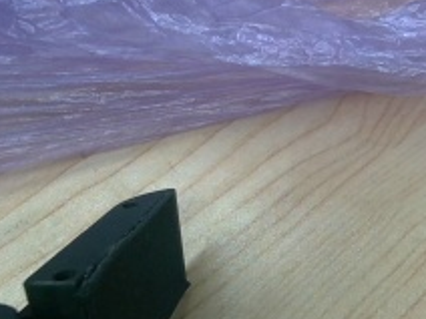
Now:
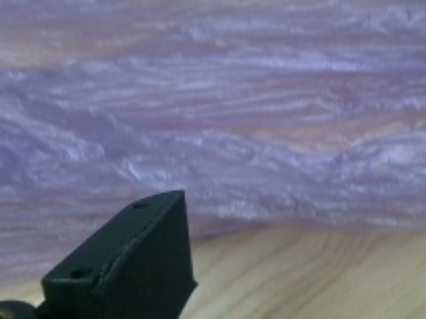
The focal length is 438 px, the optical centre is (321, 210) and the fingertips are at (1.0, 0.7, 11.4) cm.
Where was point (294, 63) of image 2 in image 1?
out of view
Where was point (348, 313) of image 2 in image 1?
[390, 194]
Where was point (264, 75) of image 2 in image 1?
out of view
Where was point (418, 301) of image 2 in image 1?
out of view
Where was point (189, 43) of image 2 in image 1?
out of view
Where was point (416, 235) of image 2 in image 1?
out of view
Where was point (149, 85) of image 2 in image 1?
out of view
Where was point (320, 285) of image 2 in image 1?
[358, 166]
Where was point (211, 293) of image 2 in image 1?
[237, 177]
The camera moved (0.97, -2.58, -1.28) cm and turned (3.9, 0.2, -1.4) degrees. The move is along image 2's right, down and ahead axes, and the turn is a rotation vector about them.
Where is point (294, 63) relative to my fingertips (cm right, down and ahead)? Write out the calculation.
Same point in image 1: out of view, so can't triangulate
Depth ≈ 14.4 cm
Right of the camera = (x − centre x) × depth ÷ focal length = (294 − 321) × 14.4 ÷ 438 = -0.9 cm
Down from the camera = (y − centre y) × depth ÷ focal length = (63 − 210) × 14.4 ÷ 438 = -4.8 cm
Offset = (right, down, depth) − fingertips = (-0.9, -4.8, 14.4) − (1.0, 0.7, 11.4) = (-1.9, -5.5, 3.0) cm
If I closed now, would that point be between the fingertips? no
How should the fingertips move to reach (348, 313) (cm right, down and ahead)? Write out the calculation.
Same point in image 1: (390, 194)
Lens distortion: small
Without the rotation = (390, 194) rotated by (-3.9, -0.2, 1.4) degrees = (388, 225)
Parallax in y = 225 − 313 = -88 px
Pixels from centre = 225 − 210 = 15 px
Depth = (focal length × move down − pixels from centre × move ahead) ÷ parallax = (438 × (-2.58) − 15 × (-1.28)) ÷ (-88) = (-1130.04 − (-19.2)) ÷ (-88) = -1110.84 ÷ (-88) = 12.6 cm
Right of the camera = (x − centre x) × depth ÷ focal length = (348 − 321) × 12.6 ÷ 438 = 0.8 cm
Down from the camera = (y − centre y) × depth ÷ focal length = (313 − 210) × 12.6 ÷ 438 = 3.0 cm
Offset = (right, down, depth) − fingertips = (0.8, 3.0, 12.6) − (1.0, 0.7, 11.4) = (-0.2, 2.3, 1.2) cm
If I closed now, would that point be between the fingertips? no
